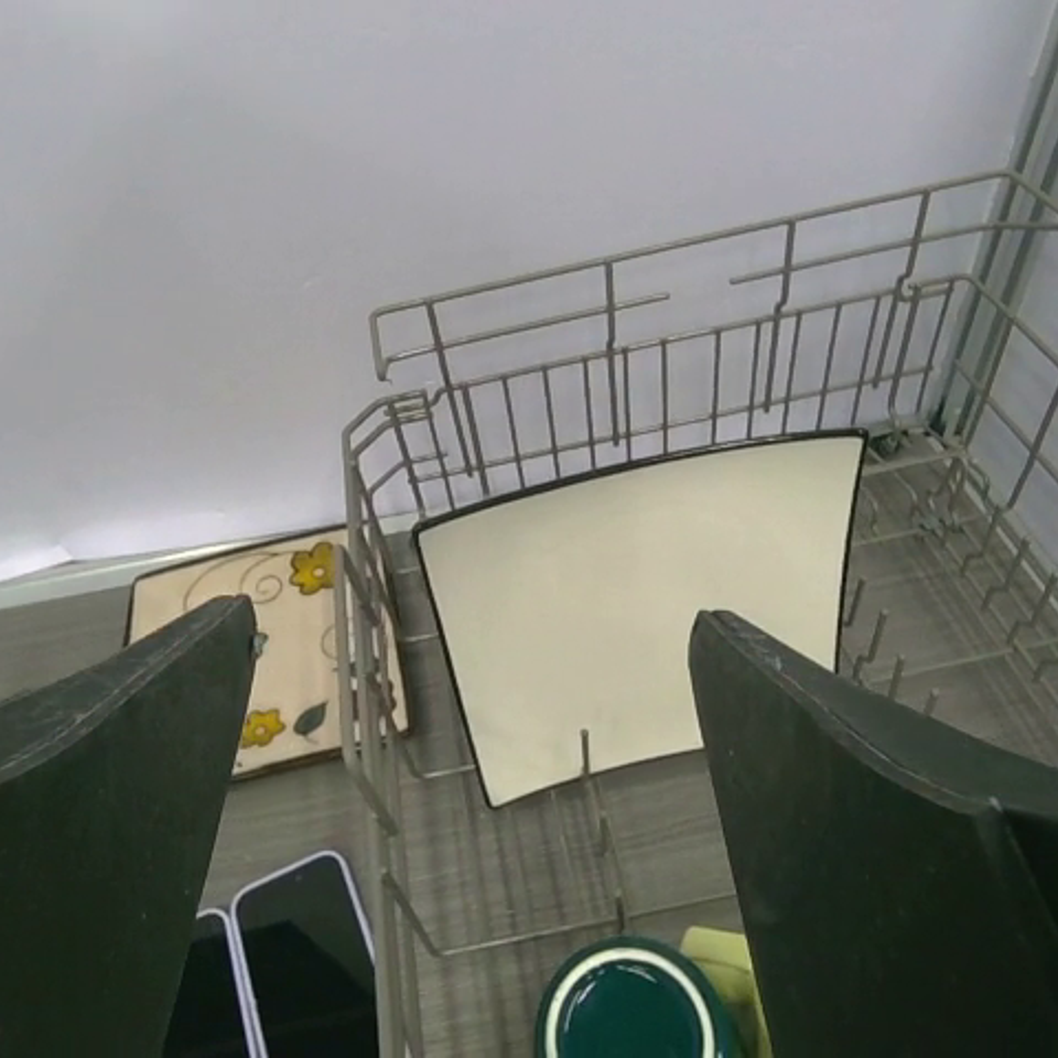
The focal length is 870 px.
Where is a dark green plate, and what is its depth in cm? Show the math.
Location: (624, 997)
Edge pixels: (543, 997), (717, 997)
Size in pixels = 717 - 543 = 174 px
True size ≈ 7.3 cm
Distance from the camera = focal length · true size / size in pixels = 870 · 7.3 / 174 = 36.5 cm
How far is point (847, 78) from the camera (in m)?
0.560
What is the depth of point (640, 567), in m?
0.427
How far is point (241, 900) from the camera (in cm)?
52.7
